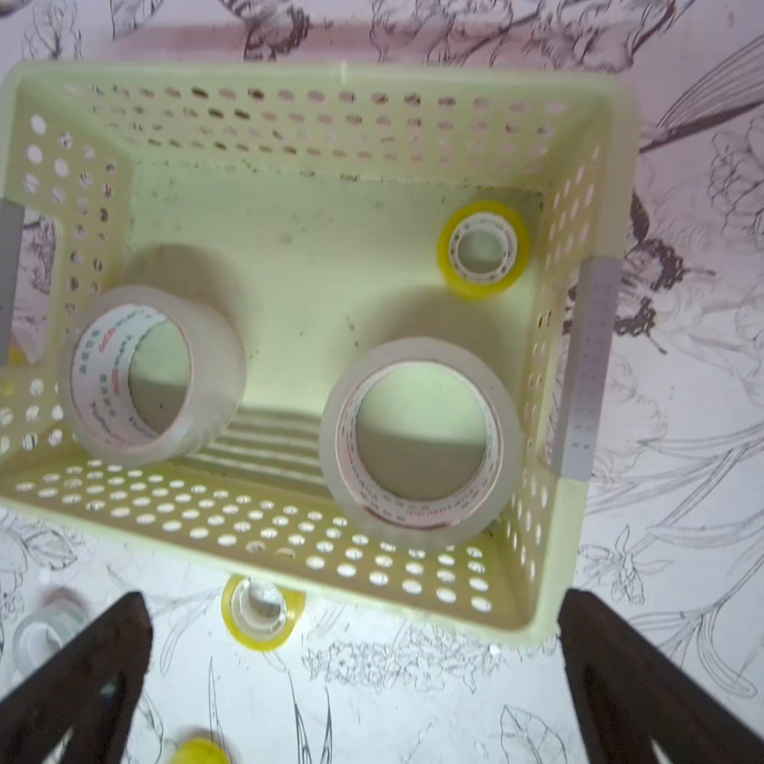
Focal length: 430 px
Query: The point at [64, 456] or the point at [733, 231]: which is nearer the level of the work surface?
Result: point at [733, 231]
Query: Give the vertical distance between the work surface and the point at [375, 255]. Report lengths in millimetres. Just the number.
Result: 0
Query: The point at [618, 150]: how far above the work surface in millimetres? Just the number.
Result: 86
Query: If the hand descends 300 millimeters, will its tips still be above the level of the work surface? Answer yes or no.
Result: no
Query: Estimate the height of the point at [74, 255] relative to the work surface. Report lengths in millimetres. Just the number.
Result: 41
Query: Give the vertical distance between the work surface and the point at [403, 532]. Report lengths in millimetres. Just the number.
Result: 48
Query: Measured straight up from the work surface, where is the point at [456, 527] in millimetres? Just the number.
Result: 49
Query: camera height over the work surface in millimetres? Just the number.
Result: 260
